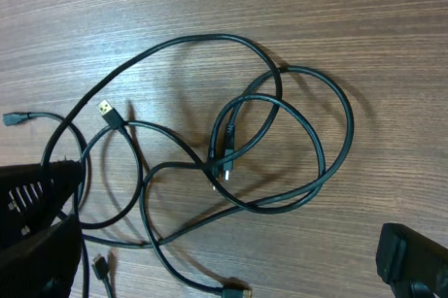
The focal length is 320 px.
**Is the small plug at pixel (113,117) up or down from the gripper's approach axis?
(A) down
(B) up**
(A)

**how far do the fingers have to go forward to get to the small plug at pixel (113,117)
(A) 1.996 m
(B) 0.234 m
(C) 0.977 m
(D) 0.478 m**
(B)

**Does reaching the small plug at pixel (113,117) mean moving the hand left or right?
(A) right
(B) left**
(B)

